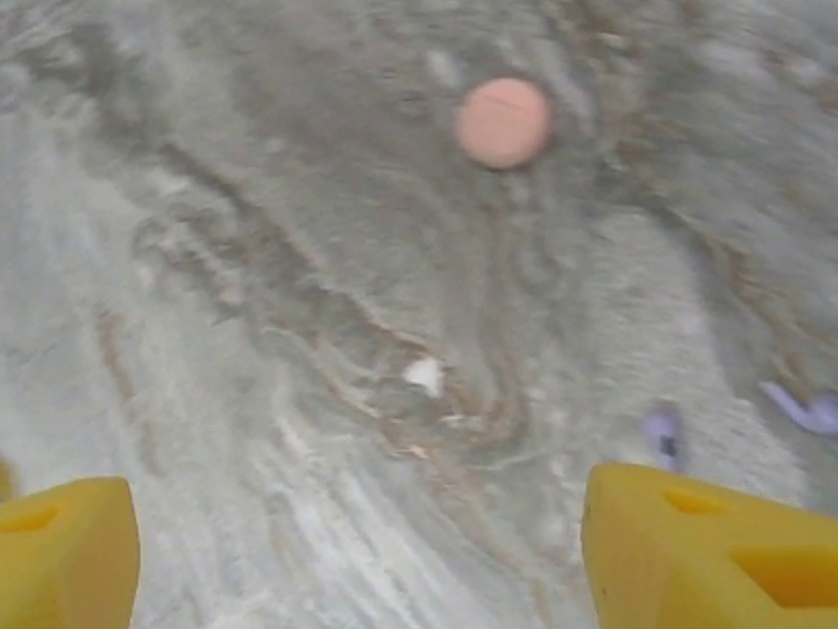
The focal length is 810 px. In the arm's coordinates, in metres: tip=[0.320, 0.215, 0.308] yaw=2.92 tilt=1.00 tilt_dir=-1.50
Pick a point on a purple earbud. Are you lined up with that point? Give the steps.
Purple earbud: at (830, 413)
Going straight down, the gripper lands at: (648, 592)
Gap right in the image ≈ 0.083 m
Gap up in the image ≈ 0.061 m
Image right, in the arm's axes = (cos(yaw), sin(yaw)) = (cos(2.92), sin(2.92)) = (-0.976, 0.220)
Image up, in the arm's axes = (-sin(yaw), cos(yaw)) = (-0.220, -0.976)
Move = gap right × image right + gap up × image up = 0.083 × (-0.976, 0.220) + 0.061 × (-0.220, -0.976) = (-0.094, -0.041) m
Goal = tip + move = (0.320, 0.215) + (-0.094, -0.041) = (0.226, 0.174) m
Length of the move = √((-0.094)² + (-0.041)²) = 0.103 m
Lined up (within 0.02 m)? 0.103 ≥ 0.02, so no
